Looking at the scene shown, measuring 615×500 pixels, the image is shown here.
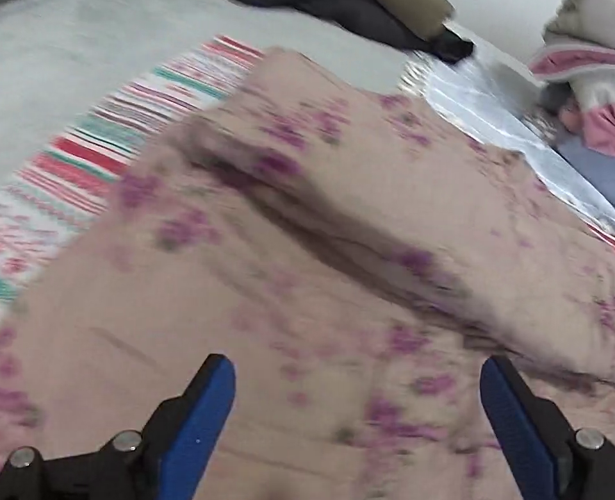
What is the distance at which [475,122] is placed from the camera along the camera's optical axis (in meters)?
0.59

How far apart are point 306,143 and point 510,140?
486 millimetres

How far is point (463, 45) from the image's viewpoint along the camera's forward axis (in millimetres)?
712

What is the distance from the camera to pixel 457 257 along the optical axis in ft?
0.89

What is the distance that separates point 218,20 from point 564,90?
2.199ft

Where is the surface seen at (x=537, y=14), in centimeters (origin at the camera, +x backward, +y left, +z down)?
(-146.1, -110.1, -120.7)

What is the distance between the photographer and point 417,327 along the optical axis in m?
0.27

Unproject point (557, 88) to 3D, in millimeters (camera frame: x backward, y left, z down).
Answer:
(-650, -508, -348)

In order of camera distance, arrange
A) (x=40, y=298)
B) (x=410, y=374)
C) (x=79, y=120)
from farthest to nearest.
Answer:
(x=79, y=120) > (x=410, y=374) > (x=40, y=298)

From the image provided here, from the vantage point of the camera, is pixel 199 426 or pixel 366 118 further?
pixel 366 118

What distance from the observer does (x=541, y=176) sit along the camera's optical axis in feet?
1.88

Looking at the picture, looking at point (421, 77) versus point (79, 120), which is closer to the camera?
point (79, 120)

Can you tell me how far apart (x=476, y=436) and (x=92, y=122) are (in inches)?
16.92

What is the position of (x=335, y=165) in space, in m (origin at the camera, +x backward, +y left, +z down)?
(-0.286, -0.020, -0.062)

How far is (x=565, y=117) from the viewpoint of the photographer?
592mm

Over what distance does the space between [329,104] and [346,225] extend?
0.15 metres

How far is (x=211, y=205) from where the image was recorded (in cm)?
27.1

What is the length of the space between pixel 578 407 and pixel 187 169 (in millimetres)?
376

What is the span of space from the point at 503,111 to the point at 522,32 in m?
1.41

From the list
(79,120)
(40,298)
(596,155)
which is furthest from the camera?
(596,155)

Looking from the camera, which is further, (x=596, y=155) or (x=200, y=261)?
(x=596, y=155)

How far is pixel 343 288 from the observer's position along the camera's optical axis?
0.895 ft

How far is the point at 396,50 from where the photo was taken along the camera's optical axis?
68.7 cm
